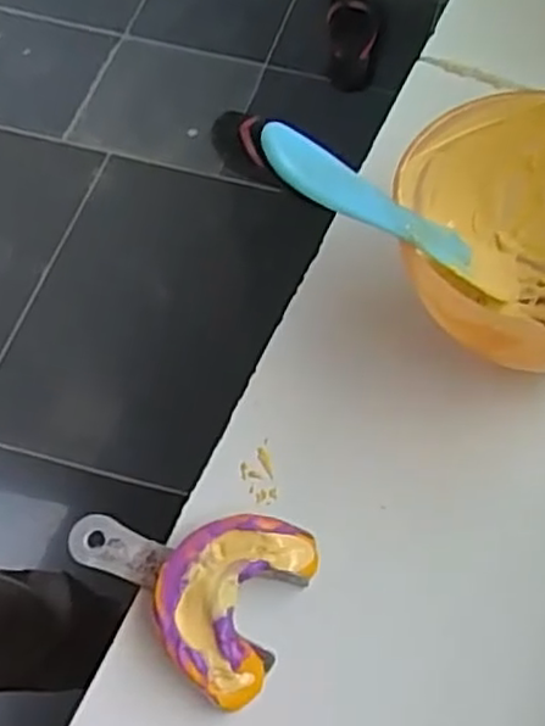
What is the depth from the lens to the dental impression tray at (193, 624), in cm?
31.9
